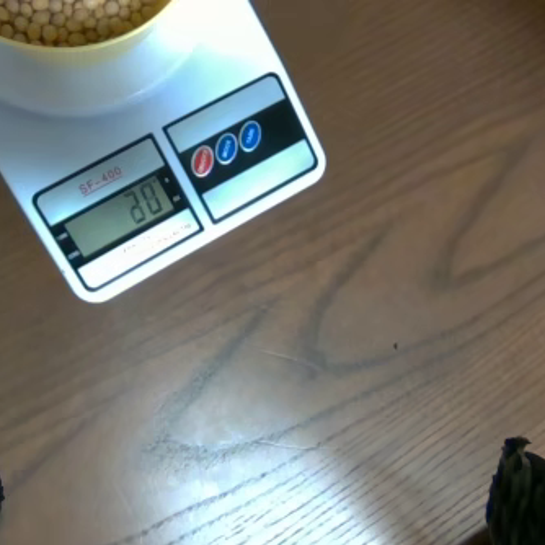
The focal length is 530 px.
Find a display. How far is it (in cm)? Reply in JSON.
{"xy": [141, 204], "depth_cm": 27.0}
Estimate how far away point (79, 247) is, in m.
0.264
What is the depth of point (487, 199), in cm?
32.8
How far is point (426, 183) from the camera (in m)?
0.320
